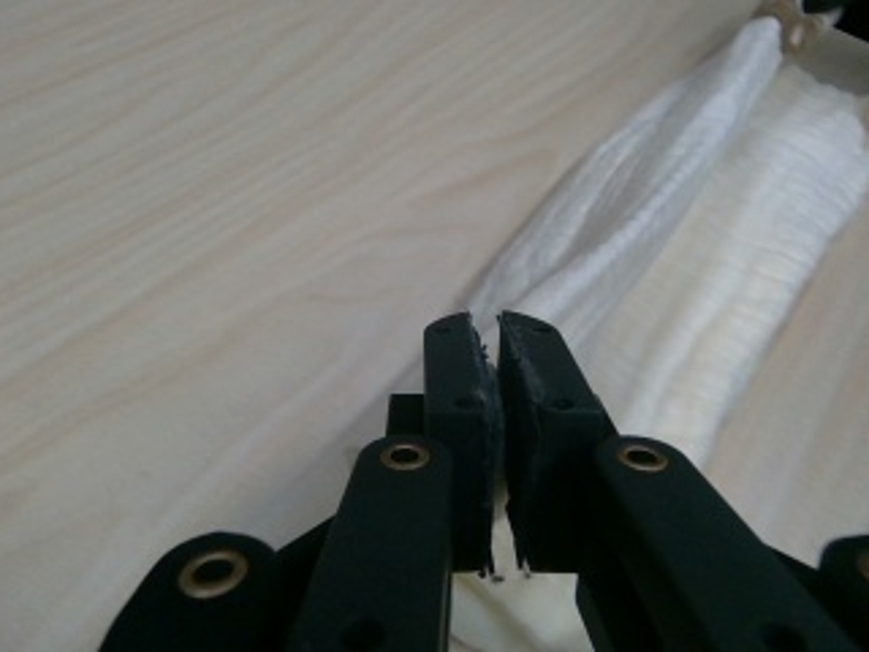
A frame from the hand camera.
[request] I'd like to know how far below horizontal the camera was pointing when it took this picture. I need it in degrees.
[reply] 56°
